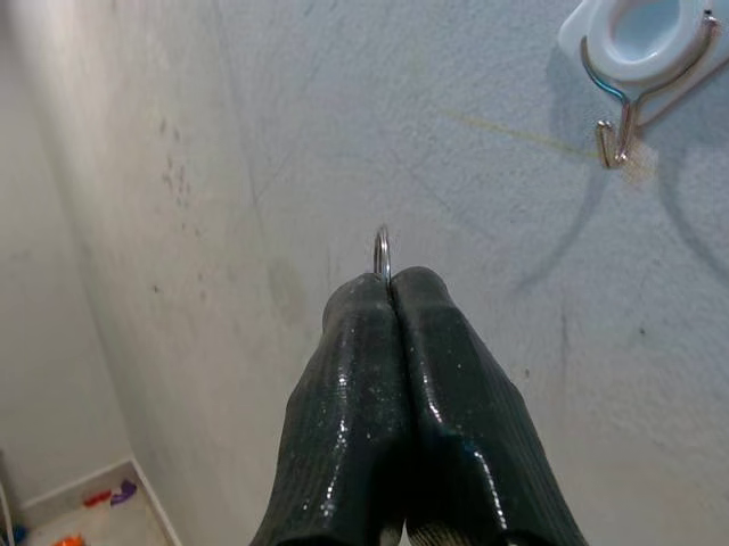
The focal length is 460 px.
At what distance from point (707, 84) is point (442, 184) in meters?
0.108

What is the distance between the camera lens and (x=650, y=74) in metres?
0.136

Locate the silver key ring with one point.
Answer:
(382, 251)

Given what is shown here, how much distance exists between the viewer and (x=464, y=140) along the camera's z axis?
0.667 ft

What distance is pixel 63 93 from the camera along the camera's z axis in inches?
39.40

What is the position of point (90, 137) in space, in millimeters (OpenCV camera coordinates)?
(-527, -250, 879)

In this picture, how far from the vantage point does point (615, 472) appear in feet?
0.599

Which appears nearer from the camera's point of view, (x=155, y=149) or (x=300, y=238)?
(x=300, y=238)

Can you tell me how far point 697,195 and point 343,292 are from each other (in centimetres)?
11.9

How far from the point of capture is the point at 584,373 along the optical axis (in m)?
0.184

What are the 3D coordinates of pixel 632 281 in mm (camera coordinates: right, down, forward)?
(95, 5, 161)

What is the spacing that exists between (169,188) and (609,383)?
1.764ft

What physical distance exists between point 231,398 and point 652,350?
0.504 meters

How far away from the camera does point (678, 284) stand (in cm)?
15.0

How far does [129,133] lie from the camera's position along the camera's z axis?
65.5cm

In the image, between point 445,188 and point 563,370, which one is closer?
point 563,370

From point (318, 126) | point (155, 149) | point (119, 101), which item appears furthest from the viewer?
point (119, 101)

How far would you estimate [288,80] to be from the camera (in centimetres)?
30.5
